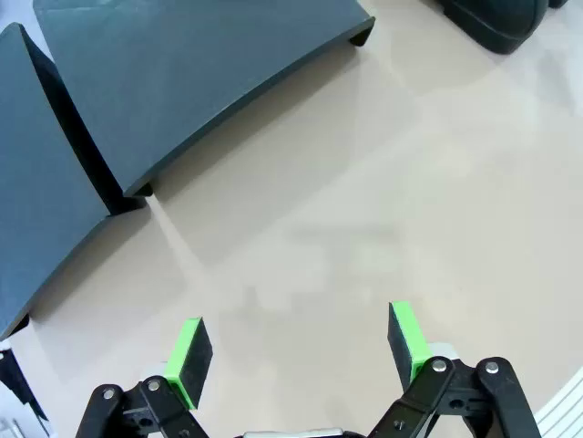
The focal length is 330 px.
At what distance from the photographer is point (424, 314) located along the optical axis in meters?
0.232

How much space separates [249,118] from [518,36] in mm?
253

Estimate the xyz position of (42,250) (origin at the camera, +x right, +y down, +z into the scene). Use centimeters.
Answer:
(-20.6, 2.1, 21.2)

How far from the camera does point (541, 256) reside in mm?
220

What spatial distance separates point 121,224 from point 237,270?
12.1 cm

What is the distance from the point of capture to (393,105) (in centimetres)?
25.0

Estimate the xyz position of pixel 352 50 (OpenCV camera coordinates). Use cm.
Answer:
(4.9, -15.1, 25.9)

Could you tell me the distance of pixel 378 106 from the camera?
252 mm

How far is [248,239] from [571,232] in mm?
279

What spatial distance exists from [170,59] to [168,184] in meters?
0.111

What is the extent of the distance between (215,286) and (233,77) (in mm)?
158

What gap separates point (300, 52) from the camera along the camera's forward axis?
198 mm

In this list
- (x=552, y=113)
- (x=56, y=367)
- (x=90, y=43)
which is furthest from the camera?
(x=56, y=367)

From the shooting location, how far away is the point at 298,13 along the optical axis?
0.195m

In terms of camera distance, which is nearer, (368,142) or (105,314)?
(368,142)

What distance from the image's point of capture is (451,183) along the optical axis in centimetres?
23.8

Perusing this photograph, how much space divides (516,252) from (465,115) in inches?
4.69

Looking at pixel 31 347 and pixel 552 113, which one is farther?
pixel 31 347

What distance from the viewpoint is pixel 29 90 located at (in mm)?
198

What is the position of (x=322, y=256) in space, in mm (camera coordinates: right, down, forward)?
(19, 24, 248)

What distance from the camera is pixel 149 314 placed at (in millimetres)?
264

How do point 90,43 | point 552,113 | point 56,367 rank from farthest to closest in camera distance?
point 56,367, point 552,113, point 90,43

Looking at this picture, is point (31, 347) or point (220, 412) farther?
point (31, 347)
